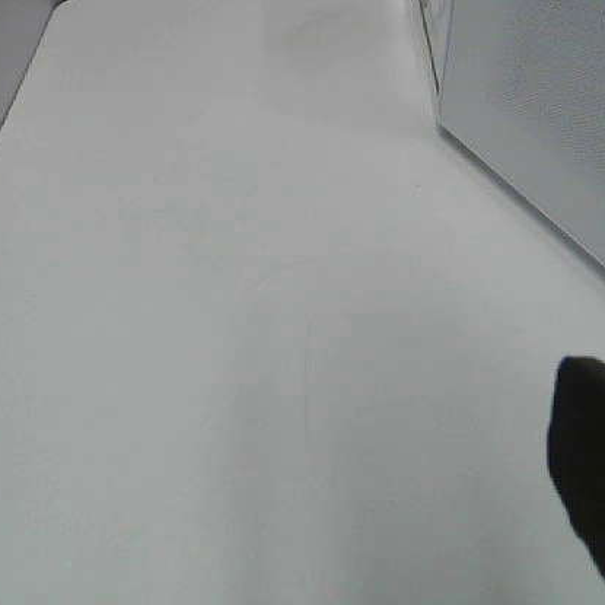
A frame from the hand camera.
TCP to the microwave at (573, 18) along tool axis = 28.3 centimetres.
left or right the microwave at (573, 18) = Right.
